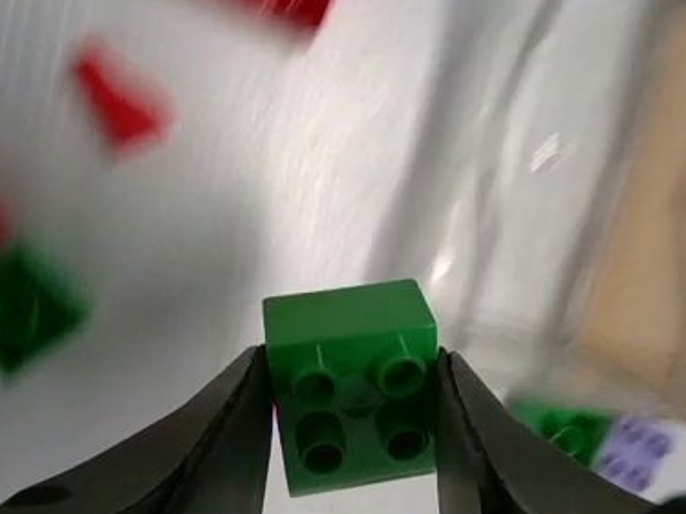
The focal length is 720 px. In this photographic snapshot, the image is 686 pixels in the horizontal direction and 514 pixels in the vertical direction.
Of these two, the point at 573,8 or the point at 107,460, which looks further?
the point at 573,8

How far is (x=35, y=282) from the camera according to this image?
8.89 inches

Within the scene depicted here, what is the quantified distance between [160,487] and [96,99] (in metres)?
0.18

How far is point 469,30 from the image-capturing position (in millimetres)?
265

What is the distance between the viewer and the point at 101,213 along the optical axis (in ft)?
0.81

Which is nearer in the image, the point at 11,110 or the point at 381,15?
the point at 11,110

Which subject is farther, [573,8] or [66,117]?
[573,8]

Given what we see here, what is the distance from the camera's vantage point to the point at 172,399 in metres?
0.26

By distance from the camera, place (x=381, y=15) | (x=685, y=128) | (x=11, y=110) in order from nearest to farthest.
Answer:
(x=11, y=110) → (x=381, y=15) → (x=685, y=128)

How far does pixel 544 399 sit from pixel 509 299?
45 millimetres

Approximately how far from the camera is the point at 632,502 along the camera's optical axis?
0.238 feet

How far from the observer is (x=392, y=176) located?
267 mm

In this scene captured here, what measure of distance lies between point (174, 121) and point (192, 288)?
5.8cm

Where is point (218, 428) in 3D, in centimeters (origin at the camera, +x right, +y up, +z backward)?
(-1.7, -2.4, -10.0)

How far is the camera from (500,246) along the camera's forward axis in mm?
281

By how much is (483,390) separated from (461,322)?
0.550 feet

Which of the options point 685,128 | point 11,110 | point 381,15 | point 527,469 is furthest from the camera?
point 685,128

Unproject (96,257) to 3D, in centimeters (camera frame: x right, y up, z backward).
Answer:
(-8.3, 0.0, -24.8)

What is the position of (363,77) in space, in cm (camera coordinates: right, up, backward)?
(0.8, 6.4, -25.9)

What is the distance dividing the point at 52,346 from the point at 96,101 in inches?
3.11

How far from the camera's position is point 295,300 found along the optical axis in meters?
0.14

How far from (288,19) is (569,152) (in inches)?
4.83

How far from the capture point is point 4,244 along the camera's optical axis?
8.77 inches
